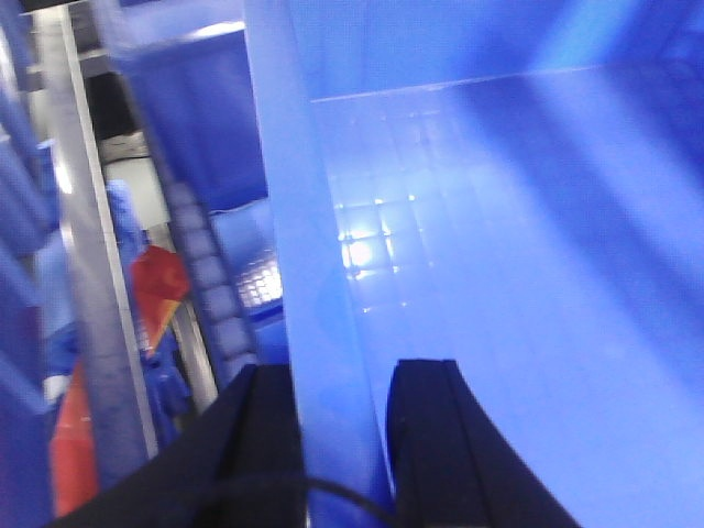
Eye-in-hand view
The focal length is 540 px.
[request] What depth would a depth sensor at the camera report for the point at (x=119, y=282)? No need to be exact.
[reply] 45 centimeters
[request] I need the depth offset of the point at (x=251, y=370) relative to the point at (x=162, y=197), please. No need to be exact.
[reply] -40 centimeters
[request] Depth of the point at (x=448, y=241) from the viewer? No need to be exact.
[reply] 31 centimeters
